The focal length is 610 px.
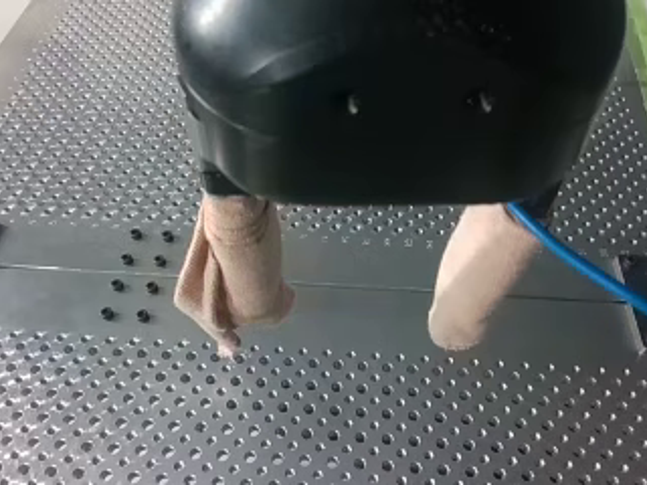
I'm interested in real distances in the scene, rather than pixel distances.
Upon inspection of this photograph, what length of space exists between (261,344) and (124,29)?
20.65 inches

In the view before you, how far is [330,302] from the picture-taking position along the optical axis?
541mm

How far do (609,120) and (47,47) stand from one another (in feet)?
2.267

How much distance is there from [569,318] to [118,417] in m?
0.381

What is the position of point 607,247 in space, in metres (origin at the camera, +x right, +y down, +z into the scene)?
(0.268, 0.005, 0.581)

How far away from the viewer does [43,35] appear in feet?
2.672

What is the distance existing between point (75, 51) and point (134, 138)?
194mm

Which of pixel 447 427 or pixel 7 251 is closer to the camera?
pixel 447 427

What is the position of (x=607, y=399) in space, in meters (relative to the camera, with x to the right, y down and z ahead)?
(0.224, 0.124, 0.481)

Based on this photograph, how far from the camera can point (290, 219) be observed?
607mm

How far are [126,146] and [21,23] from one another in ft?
1.005

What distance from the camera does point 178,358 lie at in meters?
0.505

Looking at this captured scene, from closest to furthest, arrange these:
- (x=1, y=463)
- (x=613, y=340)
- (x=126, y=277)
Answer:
(x=1, y=463)
(x=613, y=340)
(x=126, y=277)

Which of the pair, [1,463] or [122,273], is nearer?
[1,463]

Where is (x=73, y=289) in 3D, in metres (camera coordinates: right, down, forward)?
(-0.222, 0.042, 0.549)

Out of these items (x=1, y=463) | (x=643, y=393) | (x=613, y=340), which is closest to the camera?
(x=1, y=463)

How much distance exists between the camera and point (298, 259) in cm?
57.3

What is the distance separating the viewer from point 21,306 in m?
0.538

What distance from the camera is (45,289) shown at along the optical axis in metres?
0.549

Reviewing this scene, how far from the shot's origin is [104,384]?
1.604 feet

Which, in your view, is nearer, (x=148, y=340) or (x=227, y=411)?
(x=227, y=411)

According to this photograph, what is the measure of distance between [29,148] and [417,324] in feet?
1.506

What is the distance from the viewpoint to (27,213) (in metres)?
0.612
